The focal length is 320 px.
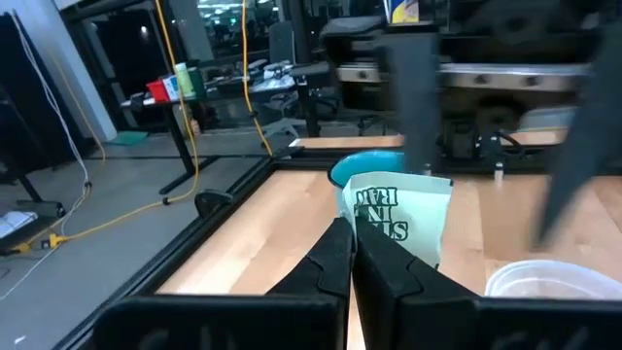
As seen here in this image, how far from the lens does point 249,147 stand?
3.27 metres

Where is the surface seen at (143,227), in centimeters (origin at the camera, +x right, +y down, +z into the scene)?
(-119.2, 34.1, 218.8)

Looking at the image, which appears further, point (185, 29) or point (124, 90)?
point (124, 90)

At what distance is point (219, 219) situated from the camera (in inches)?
20.26

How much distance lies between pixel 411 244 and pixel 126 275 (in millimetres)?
2032

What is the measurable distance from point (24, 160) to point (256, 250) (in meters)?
4.04

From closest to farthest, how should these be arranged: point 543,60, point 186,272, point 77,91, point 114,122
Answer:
point 543,60
point 186,272
point 77,91
point 114,122

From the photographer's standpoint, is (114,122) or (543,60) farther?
(114,122)

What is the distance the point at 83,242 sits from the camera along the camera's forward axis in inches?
84.92

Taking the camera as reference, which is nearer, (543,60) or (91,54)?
(543,60)

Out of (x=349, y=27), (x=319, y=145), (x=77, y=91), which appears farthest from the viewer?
(x=77, y=91)

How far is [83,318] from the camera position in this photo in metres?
1.52

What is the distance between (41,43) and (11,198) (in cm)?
196.8

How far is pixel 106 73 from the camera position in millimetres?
4111

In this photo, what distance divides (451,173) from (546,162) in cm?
13.6

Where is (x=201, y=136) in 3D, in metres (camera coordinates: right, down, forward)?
(-1.378, -0.511, 3.859)

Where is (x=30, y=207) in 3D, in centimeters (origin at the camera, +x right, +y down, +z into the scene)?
(-230.0, 23.8, 253.0)

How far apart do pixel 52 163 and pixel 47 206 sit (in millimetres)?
1299

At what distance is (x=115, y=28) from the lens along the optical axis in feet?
12.36

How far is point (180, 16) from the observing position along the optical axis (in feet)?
11.64

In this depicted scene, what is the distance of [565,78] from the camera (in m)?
0.13

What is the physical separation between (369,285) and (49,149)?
4.53 m

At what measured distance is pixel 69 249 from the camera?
2111 mm
